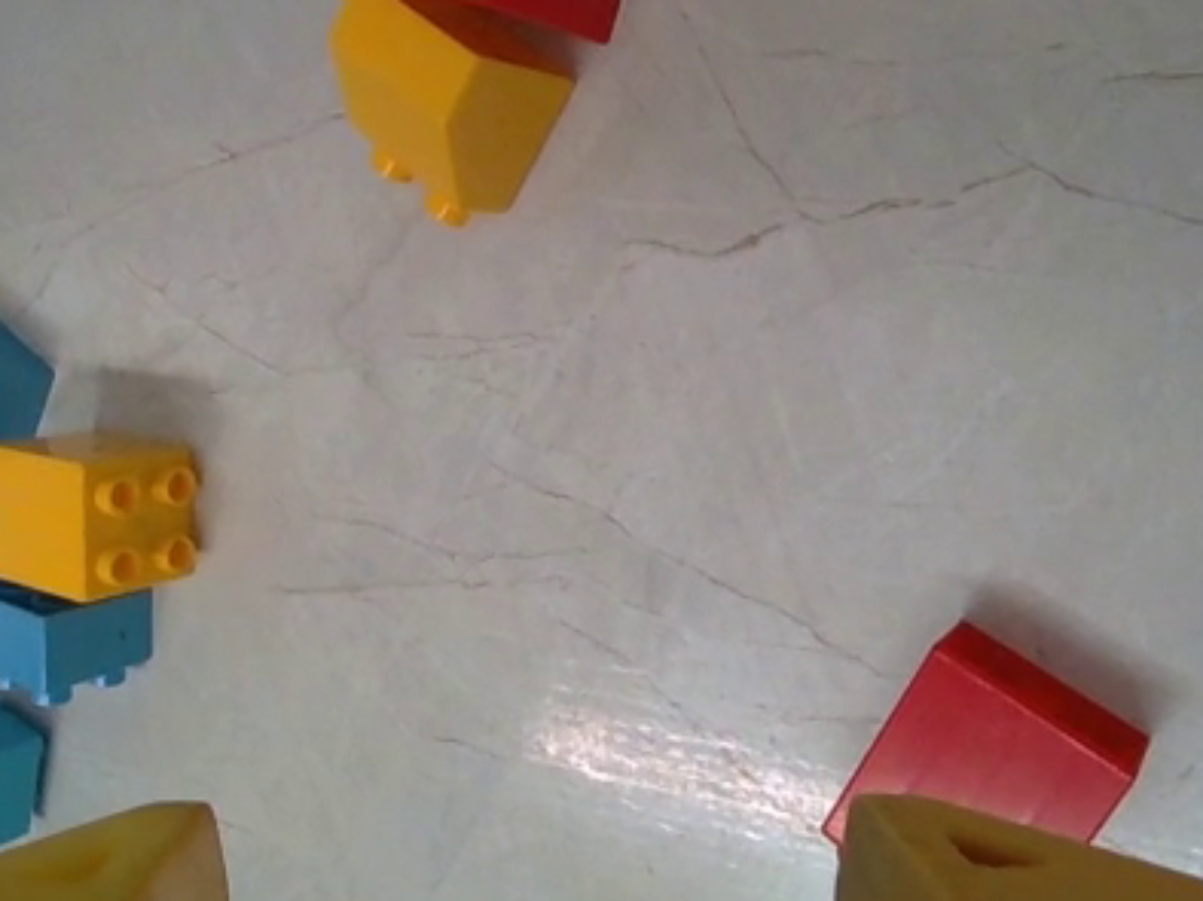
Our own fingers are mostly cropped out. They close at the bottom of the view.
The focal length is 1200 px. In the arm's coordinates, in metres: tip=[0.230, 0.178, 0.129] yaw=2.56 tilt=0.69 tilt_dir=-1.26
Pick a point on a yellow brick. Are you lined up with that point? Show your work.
Yellow brick: pixel (90, 514)
Going straight down, the gripper lands at: (929, 595)
Error right in the picture ~ -0.173 m
Error up in the picture ~ 0.006 m
Picture right, in the arm's axes = (cos(yaw), sin(yaw)) = (cos(2.56), sin(2.56)) = (-0.836, 0.549)
Picture up, in the arm's axes = (-sin(yaw), cos(yaw)) = (-0.549, -0.836)
Move = error right * picture right + error up * picture up = -0.173 * (-0.836, 0.549) + 0.006 * (-0.549, -0.836) = (0.141, -0.100) m
Goal = tip + move = (0.230, 0.178) + (0.141, -0.100) = (0.371, 0.078) m
Length of the move = sqrt(0.141**2 + (-0.100)**2) = 0.173 m
Lined up (within 0.02 m)? 0.173 >= 0.02, so no
